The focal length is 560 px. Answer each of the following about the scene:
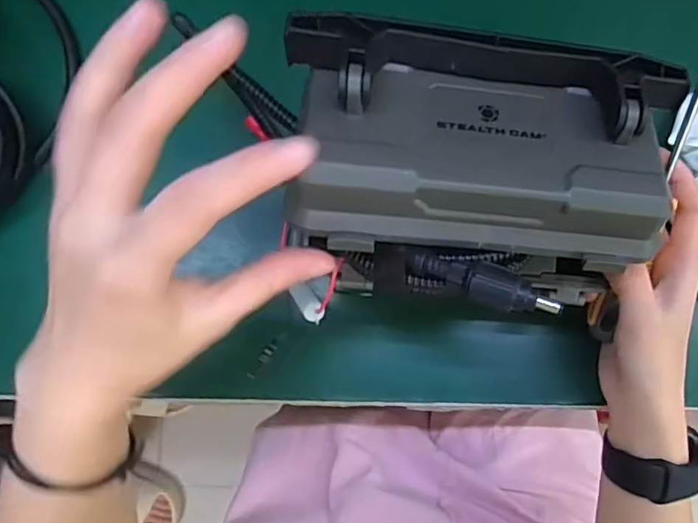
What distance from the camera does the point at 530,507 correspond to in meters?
0.439

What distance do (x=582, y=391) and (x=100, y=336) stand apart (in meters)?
0.269

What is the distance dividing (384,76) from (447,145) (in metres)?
0.045

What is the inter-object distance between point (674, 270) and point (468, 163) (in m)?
0.148

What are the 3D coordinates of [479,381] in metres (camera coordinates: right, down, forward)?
(0.091, 0.082, 0.369)

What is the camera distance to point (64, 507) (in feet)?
0.960

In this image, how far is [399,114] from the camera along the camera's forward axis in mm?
253

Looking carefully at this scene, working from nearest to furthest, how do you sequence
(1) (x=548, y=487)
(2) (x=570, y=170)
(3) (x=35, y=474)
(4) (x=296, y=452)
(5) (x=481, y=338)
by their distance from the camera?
(2) (x=570, y=170) < (3) (x=35, y=474) < (5) (x=481, y=338) < (1) (x=548, y=487) < (4) (x=296, y=452)

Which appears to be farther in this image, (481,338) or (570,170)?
(481,338)

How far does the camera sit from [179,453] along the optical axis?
1.097 m

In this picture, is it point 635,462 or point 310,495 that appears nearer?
point 635,462

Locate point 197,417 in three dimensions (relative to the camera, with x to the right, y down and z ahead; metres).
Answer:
(-0.274, 0.299, 1.114)

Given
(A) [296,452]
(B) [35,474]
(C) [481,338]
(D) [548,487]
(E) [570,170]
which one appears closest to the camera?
(E) [570,170]

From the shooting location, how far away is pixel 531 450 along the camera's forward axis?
46.0 centimetres

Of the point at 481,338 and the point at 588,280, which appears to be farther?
the point at 481,338

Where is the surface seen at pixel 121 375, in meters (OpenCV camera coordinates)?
(-0.094, 0.050, 0.260)

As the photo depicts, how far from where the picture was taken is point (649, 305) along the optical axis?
10.74 inches

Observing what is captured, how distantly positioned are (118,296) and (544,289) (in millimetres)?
198

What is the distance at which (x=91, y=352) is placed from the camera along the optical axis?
0.250 meters

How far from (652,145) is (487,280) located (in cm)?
10.4

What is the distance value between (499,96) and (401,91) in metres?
0.045

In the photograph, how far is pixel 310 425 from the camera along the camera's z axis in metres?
0.497

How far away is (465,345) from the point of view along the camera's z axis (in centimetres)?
37.7
